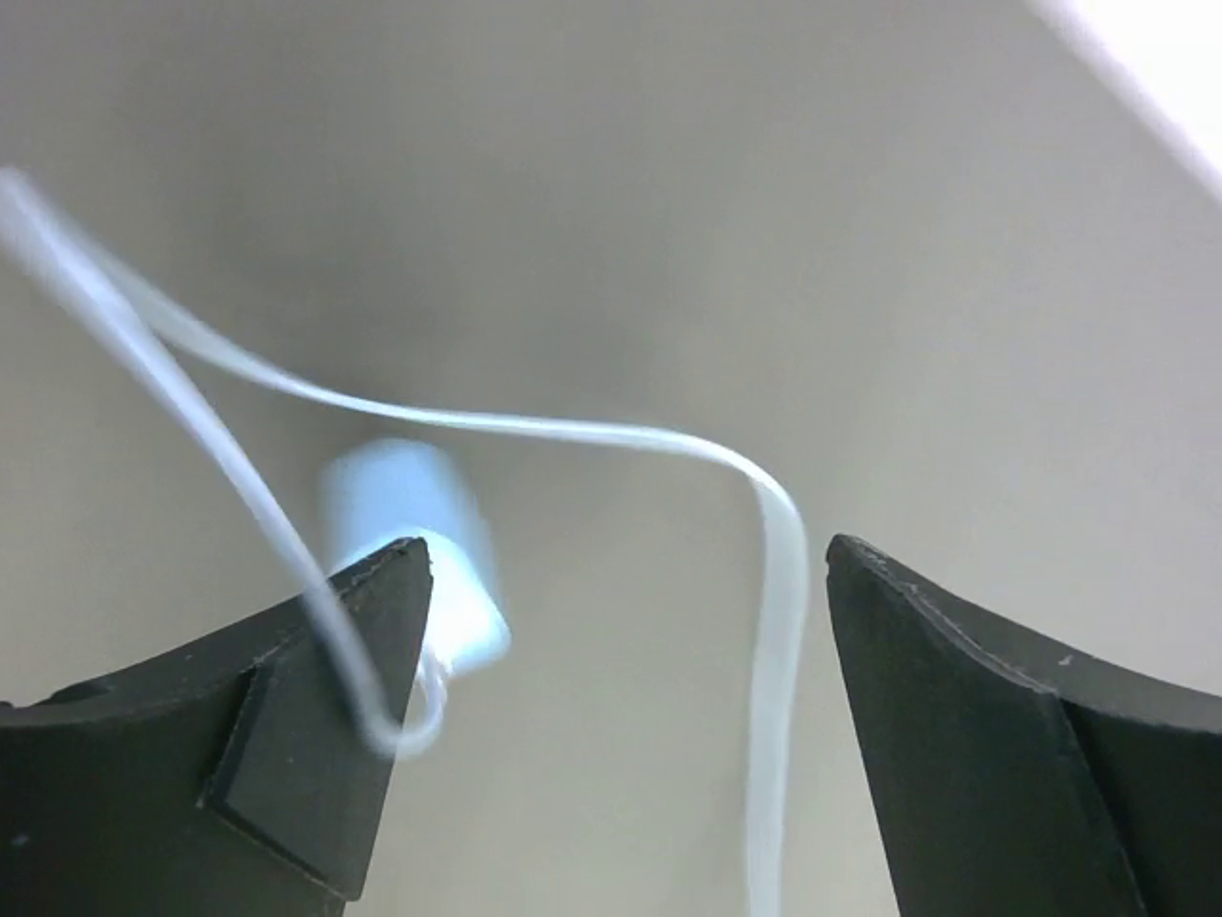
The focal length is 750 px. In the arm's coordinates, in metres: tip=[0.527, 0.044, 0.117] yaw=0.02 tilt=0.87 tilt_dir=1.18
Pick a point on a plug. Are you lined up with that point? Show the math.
Plug: at (457, 608)
Where the gripper would land if lowered vertically: (501, 495)
Error right in the image ~ -0.016 m
Error up in the image ~ -0.034 m
Image right, in the arm's axes = (cos(yaw), sin(yaw)) = (cos(0.02), sin(0.02)) = (1.000, 0.020)
Image up, in the arm's axes = (-sin(yaw), cos(yaw)) = (-0.020, 1.000)
Move = error right * image right + error up * image up = -0.016 * (1.000, 0.020) + (-0.034) * (-0.020, 1.000) = (-0.015, -0.034) m
New position = tip + move = (0.527, 0.044) + (-0.015, -0.034) = (0.512, 0.010) m
Distance to move = sqrt((-0.015)**2 + (-0.034)**2) = 0.037 m
Lined up (within 0.02 m)? 0.037 >= 0.02, so no
